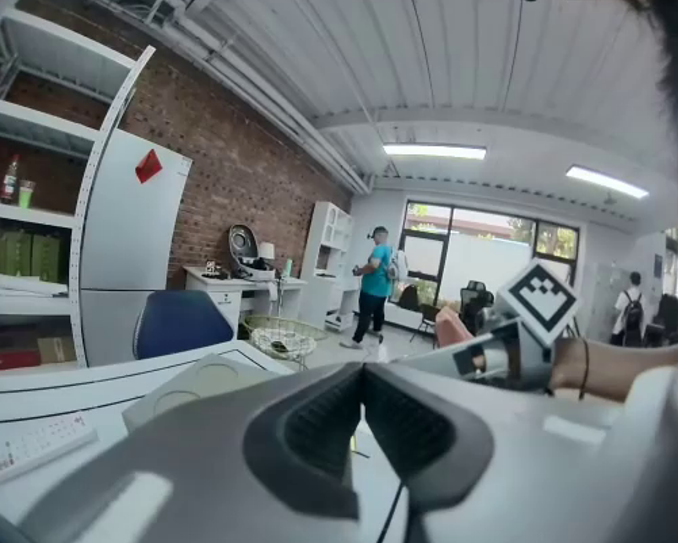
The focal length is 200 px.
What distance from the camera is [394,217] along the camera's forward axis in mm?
3828

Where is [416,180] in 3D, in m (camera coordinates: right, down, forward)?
(1.462, -1.744, 3.520)

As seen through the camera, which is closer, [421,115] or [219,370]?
[219,370]

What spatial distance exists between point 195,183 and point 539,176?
4.426m

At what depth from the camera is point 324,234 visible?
3046 mm

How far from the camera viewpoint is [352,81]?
1.416 meters

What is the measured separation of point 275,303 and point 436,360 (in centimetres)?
209.9

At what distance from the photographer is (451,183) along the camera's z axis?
3227mm

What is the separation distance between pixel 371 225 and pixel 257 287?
2.781 m

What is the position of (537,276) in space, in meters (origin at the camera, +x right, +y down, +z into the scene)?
(0.180, 0.007, 0.138)

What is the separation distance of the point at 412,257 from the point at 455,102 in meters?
2.846

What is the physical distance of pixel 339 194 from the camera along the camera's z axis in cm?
373.1

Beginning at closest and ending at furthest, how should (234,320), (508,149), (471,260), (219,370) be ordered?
(219,370), (234,320), (508,149), (471,260)

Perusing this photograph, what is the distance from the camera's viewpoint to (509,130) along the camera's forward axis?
1.371 metres

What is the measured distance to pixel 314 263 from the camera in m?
3.046

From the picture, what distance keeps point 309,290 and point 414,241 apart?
234.2 centimetres

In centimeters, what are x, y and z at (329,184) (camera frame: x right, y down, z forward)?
(-18.0, -152.0, 340.2)

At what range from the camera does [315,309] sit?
290.0cm

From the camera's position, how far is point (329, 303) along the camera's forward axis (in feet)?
9.420

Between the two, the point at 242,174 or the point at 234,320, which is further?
the point at 242,174

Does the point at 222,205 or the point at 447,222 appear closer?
the point at 222,205

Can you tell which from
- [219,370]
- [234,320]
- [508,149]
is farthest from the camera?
[508,149]

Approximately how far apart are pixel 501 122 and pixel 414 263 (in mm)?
2861
